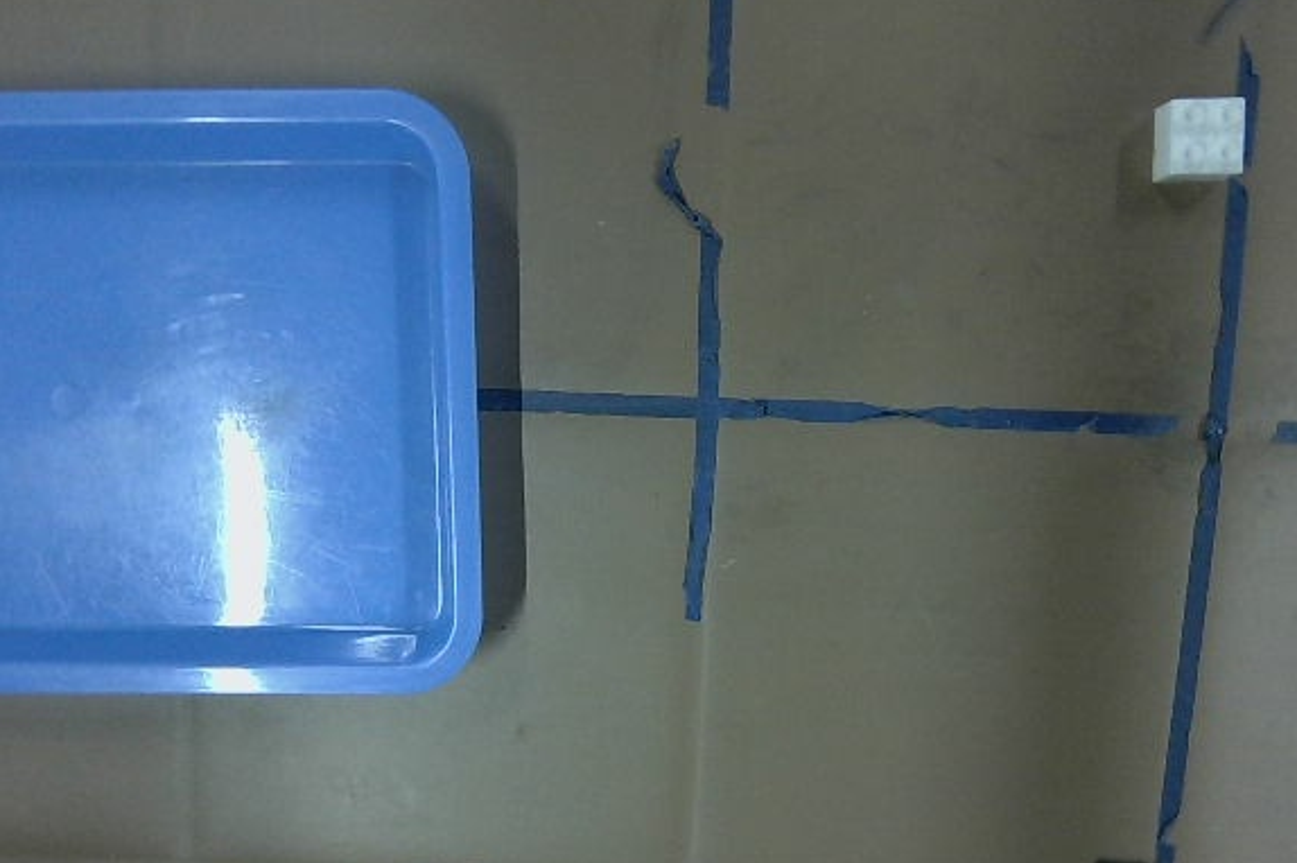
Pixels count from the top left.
Q: Could you estimate how far the white block is from the camera? Tell me briefly.
A: Roughly 45.2 cm from the viewpoint.
Q: Tell me the width of the white block in the real world. Tell me briefly.
A: Just about 3.6 cm.
